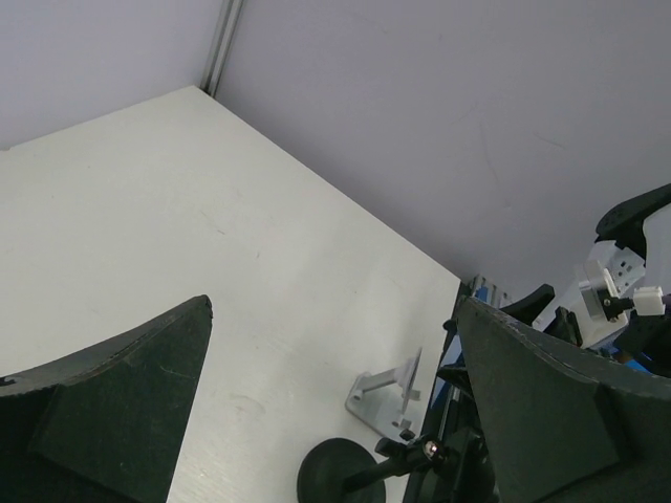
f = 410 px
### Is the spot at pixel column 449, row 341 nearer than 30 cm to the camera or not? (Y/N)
N

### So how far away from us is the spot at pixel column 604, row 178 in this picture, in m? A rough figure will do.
0.72

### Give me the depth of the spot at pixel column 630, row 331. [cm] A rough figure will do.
38

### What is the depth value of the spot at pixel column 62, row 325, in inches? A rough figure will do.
18

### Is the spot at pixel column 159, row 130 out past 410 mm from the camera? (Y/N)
Y

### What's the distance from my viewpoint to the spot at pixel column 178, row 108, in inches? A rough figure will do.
31

